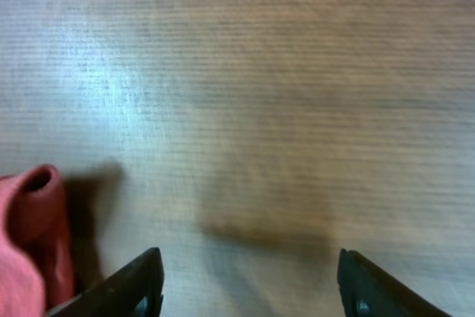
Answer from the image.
right of the claw: the red fabric at column 25, row 276? (Y/N) Answer: N.
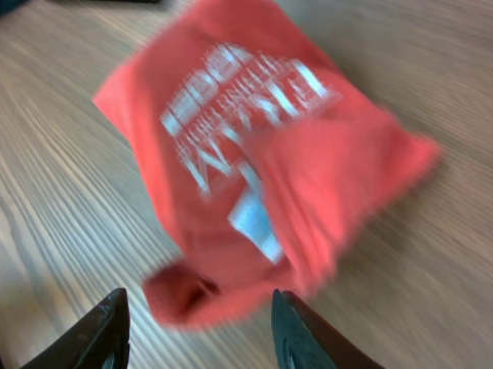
right of the claw: the red fabric at column 230, row 95? (Y/N) Answer: Y.
